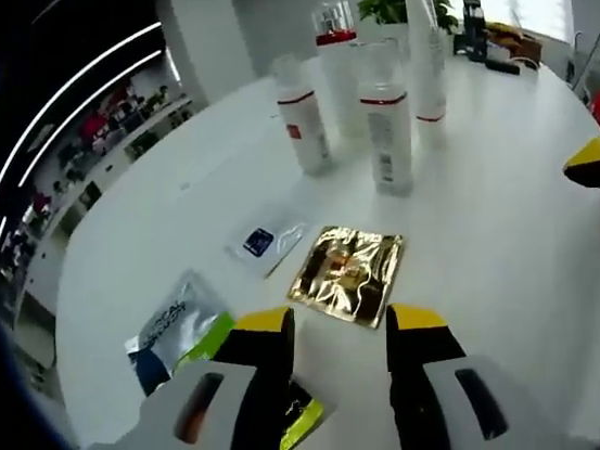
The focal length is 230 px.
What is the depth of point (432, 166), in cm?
20.5
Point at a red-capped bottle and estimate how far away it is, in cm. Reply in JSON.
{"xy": [336, 60], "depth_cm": 21.3}
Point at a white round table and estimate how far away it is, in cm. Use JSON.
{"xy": [498, 244], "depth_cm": 13.1}
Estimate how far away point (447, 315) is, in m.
0.110
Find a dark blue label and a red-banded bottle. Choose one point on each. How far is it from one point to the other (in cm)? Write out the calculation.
Dark blue label: at (266, 244), depth ≈ 17.8 cm
Red-banded bottle: at (304, 123), depth ≈ 19.4 cm
Difference in the image plane ≈ 10.8 cm
Depth difference = 19.4 - 17.8 = 1.6 cm
Total distance = √(difference in the image plane² + depth difference²) = √(10.8² + 1.6²) = 10.9 cm
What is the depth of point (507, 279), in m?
0.112
